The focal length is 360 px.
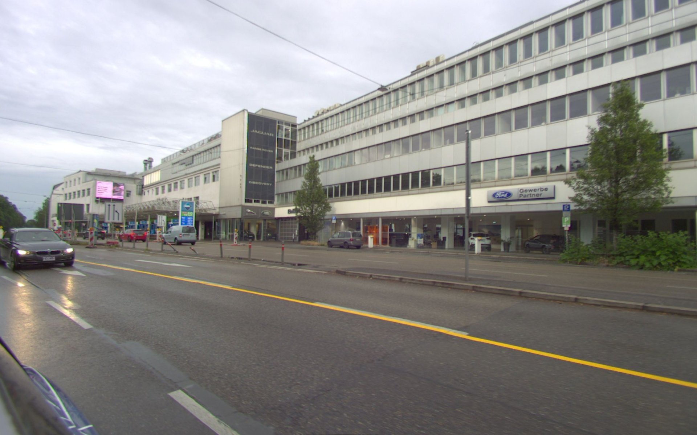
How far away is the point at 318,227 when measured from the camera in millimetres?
41734

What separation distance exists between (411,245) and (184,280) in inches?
1201

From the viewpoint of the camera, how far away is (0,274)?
1194 cm

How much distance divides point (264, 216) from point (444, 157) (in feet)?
104

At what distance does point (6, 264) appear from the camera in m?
13.2

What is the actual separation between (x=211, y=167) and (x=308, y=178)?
92.3 ft

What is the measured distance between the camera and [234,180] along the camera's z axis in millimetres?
54830

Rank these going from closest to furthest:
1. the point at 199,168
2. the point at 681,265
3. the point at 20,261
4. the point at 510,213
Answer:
the point at 20,261 → the point at 681,265 → the point at 510,213 → the point at 199,168

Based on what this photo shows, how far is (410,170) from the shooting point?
3459 cm

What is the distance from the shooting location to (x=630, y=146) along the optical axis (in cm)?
1820

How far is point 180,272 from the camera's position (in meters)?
12.5

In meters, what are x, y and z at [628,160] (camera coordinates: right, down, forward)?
(14.09, -2.70, 17.86)

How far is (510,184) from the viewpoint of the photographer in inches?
1057

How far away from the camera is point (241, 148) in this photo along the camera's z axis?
5361 cm

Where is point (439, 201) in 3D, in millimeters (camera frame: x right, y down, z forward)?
(8445, -1291, 31818)

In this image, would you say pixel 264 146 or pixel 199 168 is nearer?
pixel 264 146

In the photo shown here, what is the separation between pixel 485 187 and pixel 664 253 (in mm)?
12638

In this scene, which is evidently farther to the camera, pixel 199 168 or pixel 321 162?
pixel 199 168

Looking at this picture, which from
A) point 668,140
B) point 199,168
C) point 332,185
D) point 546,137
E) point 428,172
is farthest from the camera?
point 199,168

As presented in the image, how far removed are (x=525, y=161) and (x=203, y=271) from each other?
2518 cm

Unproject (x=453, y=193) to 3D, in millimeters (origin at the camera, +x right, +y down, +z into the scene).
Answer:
(9355, -1853, 30691)

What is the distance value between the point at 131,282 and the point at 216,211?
5294cm

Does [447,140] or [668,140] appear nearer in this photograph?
[668,140]
